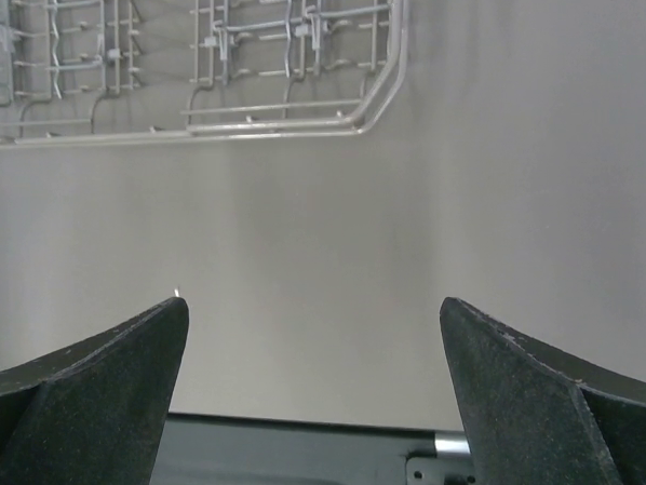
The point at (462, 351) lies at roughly 12.7 cm from the camera.
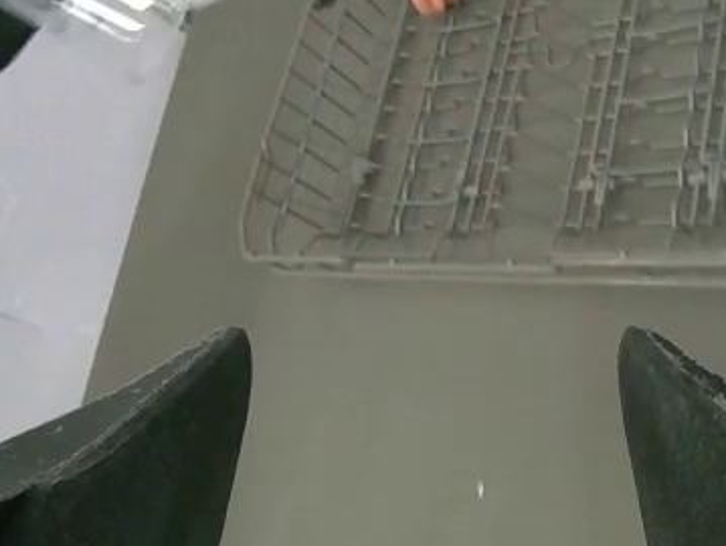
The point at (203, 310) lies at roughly 83.2 cm from the camera.
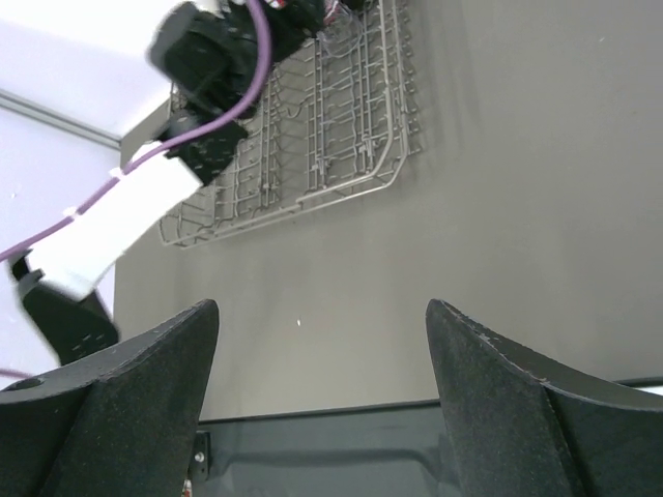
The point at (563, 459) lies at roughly 6.4 cm from the camera.
